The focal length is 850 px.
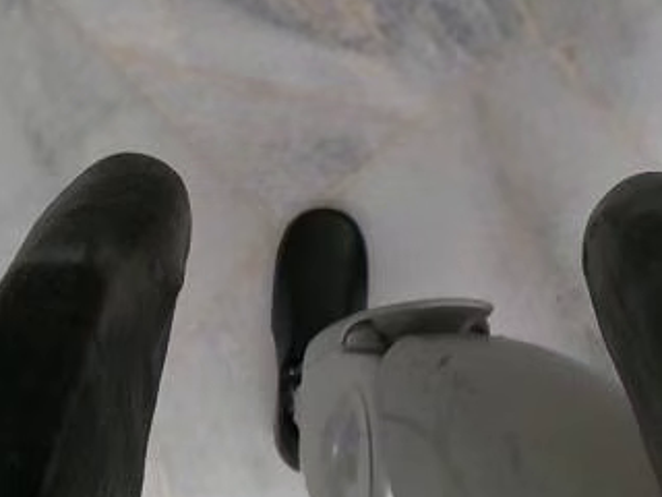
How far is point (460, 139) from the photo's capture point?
650mm

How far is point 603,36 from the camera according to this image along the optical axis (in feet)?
2.12

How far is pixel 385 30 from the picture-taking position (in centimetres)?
64.0

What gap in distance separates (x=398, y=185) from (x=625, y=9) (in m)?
0.23

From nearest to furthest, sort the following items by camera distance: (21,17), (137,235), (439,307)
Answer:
(137,235)
(439,307)
(21,17)

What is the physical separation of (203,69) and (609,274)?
0.57 meters

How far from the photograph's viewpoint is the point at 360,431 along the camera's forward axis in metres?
0.28

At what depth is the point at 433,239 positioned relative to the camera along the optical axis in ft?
2.16

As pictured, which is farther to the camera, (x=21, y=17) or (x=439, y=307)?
(x=21, y=17)

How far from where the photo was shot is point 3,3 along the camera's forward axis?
633mm

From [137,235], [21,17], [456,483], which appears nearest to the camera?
[137,235]

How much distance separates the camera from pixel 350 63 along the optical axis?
642 millimetres

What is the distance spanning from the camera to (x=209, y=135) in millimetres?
645

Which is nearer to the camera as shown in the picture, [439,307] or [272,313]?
[439,307]

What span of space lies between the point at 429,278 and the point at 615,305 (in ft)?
1.86

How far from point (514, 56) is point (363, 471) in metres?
0.45

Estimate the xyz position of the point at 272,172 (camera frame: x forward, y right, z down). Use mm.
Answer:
(649, -46, -58)

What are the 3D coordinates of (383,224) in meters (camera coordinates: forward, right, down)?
(0.656, 0.041, -0.018)

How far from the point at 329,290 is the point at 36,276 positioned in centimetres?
55.1

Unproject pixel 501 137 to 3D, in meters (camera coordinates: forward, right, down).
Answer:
(0.651, 0.132, -0.086)

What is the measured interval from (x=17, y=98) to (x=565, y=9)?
430mm

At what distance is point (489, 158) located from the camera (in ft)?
2.14

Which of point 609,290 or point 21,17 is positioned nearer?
point 609,290
